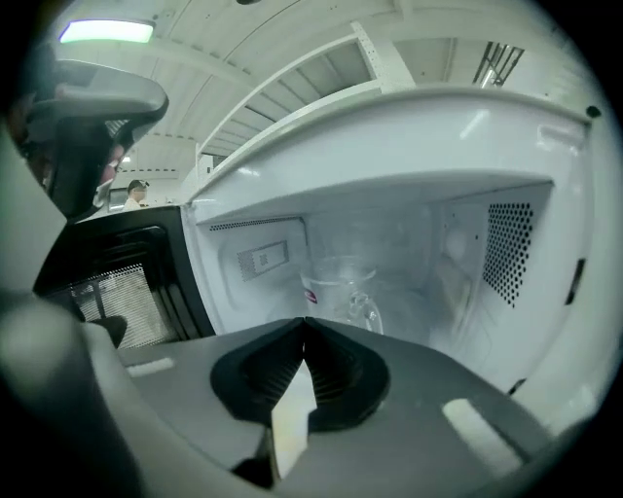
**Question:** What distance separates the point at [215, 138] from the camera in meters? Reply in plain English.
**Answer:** Along the camera's viewing axis, the point at [215, 138] is 1.14 metres out.

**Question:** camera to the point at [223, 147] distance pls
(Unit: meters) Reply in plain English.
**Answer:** From the lens, the point at [223, 147] is about 1.37 metres away.

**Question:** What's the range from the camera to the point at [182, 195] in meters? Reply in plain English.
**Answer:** Along the camera's viewing axis, the point at [182, 195] is 3.37 metres out.

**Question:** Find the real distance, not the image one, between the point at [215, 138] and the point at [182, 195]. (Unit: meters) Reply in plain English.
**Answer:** Between the point at [215, 138] and the point at [182, 195], the distance is 3.54 metres.

